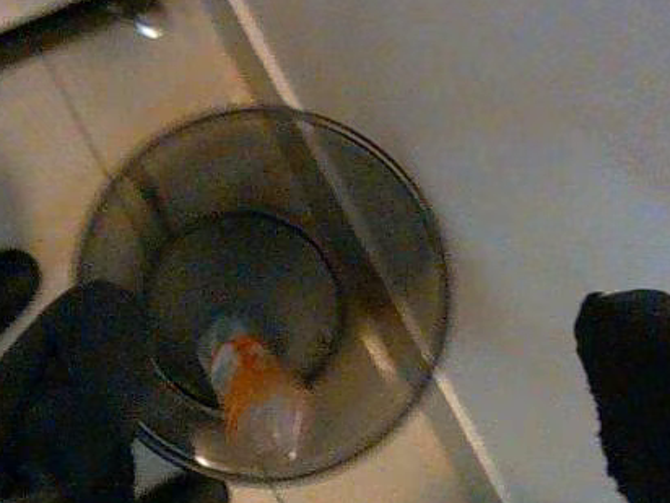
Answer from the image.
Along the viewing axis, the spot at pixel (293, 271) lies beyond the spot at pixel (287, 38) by 0.09m.
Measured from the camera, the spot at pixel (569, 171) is 0.32m away.
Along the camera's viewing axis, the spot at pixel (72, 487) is 0.07m out.
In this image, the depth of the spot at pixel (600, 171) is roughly 0.30m.
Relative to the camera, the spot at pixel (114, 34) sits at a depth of 0.65m.
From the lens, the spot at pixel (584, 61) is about 0.28m away.
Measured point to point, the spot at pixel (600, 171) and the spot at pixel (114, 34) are 0.52m apart.
